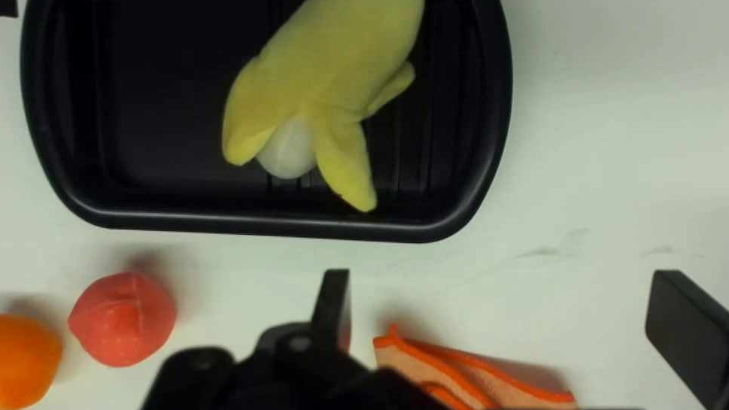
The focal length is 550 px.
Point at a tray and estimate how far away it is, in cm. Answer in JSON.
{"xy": [168, 83], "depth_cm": 31.4}
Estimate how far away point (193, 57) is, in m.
0.310
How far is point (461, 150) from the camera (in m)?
0.302
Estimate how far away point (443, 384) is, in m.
0.328
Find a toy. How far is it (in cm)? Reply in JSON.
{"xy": [341, 44], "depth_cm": 24.7}
